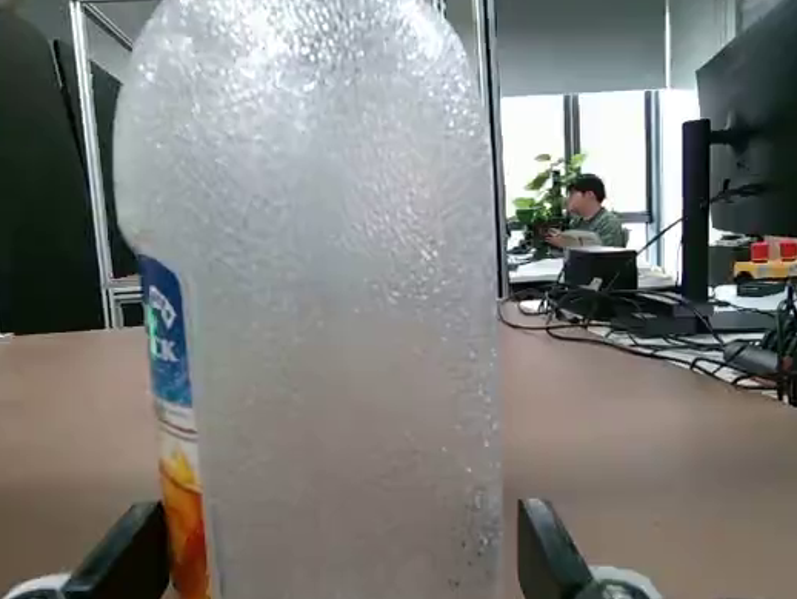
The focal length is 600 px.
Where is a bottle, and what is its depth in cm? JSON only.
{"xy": [305, 163], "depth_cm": 10.6}
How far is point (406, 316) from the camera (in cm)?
11.4
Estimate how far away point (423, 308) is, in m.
0.12
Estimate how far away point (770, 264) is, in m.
1.37
